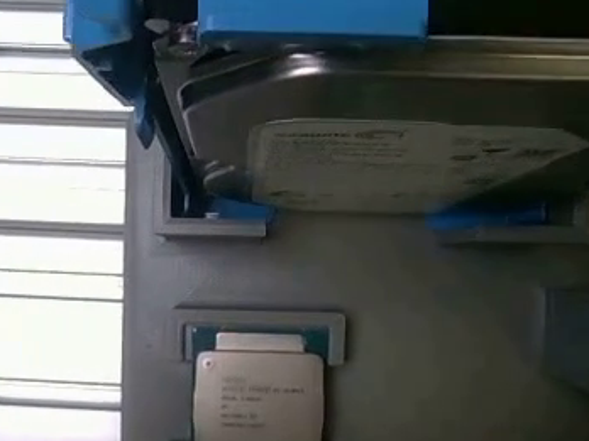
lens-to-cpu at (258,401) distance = 21.3 centimetres.
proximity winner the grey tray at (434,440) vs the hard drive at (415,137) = The hard drive.
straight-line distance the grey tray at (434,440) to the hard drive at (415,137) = 14.3 centimetres.
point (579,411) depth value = 23.4 centimetres.
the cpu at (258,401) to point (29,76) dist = 14.0 centimetres.
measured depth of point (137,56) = 8.6 centimetres.
